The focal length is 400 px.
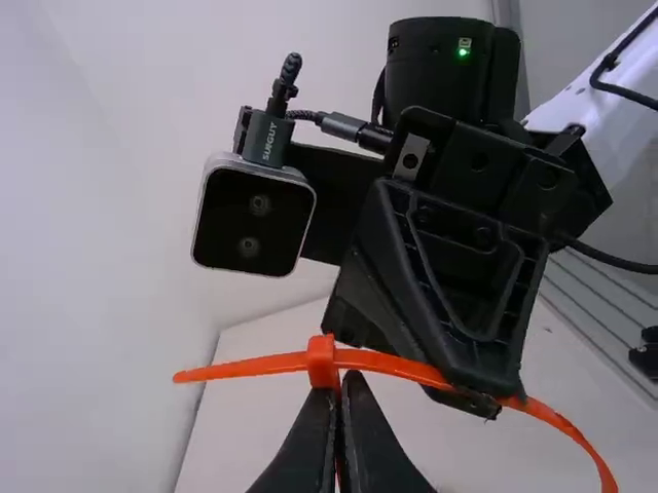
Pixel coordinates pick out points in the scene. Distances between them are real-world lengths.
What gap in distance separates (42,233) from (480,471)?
2.192 feet

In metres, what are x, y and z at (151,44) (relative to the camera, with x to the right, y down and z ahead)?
(-0.352, -0.389, 0.750)

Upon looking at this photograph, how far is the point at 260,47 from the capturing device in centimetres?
76.7

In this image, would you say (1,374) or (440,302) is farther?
(1,374)

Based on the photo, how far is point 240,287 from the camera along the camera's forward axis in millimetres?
969

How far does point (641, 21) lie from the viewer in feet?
0.877

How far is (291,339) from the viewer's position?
34.61 inches

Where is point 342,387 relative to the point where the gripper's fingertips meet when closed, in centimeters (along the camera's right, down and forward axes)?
(0.1, -0.5, -0.9)

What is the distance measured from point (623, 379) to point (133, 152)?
36.90 inches

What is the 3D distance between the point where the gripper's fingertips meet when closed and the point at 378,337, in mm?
72

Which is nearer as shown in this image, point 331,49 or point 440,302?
point 440,302

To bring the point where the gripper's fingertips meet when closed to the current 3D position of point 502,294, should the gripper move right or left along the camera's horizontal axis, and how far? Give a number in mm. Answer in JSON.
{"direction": "right", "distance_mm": 45}

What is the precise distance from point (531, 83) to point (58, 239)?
907 mm

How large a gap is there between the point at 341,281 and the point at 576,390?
0.545 m

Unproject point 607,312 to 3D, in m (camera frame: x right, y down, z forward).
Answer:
(0.422, 0.098, 0.623)

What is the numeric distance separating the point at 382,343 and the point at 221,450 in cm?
60.7

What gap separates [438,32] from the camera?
0.663ft

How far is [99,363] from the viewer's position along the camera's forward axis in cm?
58.0

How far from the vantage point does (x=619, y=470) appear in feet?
1.462

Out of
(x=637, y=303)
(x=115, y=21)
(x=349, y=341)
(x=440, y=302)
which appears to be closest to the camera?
(x=440, y=302)

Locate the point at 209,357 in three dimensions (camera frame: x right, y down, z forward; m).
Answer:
(-0.294, 0.246, 0.913)

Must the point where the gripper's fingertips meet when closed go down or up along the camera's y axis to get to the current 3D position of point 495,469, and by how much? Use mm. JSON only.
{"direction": "down", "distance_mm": 235}

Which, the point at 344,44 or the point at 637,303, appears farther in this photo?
the point at 344,44

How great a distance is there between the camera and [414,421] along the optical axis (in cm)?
58.8

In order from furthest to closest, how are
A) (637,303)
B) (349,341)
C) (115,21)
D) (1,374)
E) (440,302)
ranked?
1. (115,21)
2. (637,303)
3. (1,374)
4. (349,341)
5. (440,302)

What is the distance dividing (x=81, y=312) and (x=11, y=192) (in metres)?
0.187

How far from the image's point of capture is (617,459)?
0.456 meters
